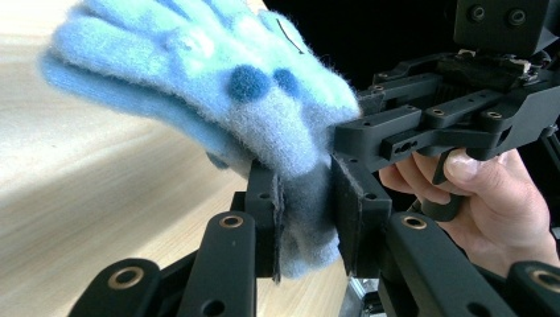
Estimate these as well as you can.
Query: how much behind the surface at 275,147 is the surface at 86,211
Result: 67 millimetres
Query: Which sits further from the lens, the surface at 481,156 or the surface at 182,226?
Result: the surface at 182,226
Query: Of the fabric located at 264,105 and the surface at 79,238, which sits deeper in the scene?
Result: the surface at 79,238
Query: Based on this photo, what's the distance between the surface at 313,111 and the surface at 79,238?
Result: 132 millimetres
